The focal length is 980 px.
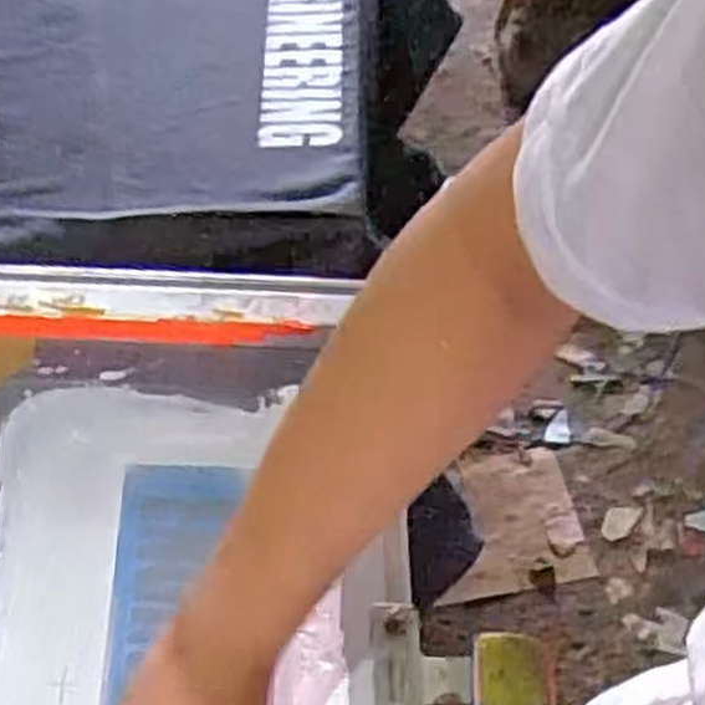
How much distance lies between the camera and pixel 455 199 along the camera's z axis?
17.07 inches

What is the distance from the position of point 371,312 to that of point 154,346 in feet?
0.798

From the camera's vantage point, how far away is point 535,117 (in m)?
0.370

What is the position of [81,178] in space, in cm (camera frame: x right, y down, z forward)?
(-20.2, -12.7, 73.5)

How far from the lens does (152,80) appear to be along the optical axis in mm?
809

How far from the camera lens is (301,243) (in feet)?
2.439

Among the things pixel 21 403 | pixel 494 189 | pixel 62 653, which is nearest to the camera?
pixel 494 189

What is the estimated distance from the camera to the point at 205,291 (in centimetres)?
63.9

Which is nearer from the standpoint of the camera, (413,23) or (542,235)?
(542,235)

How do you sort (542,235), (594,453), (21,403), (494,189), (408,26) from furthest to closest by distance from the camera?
1. (594,453)
2. (408,26)
3. (21,403)
4. (494,189)
5. (542,235)

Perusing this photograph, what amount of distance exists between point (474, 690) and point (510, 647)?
2.9 cm

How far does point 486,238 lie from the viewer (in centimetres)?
43.3

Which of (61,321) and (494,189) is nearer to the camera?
(494,189)

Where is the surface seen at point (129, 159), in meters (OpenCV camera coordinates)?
(-0.168, -0.142, 0.748)

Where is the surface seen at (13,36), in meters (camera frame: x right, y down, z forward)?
(-0.283, -0.259, 0.834)

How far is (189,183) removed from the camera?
2.418ft

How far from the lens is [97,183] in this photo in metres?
0.731

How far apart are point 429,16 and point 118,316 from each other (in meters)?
0.467

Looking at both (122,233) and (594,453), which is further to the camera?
(594,453)

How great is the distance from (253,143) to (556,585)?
39.40 inches

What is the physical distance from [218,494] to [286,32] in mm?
436

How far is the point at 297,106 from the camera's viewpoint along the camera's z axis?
0.797 meters

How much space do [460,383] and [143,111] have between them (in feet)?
1.454
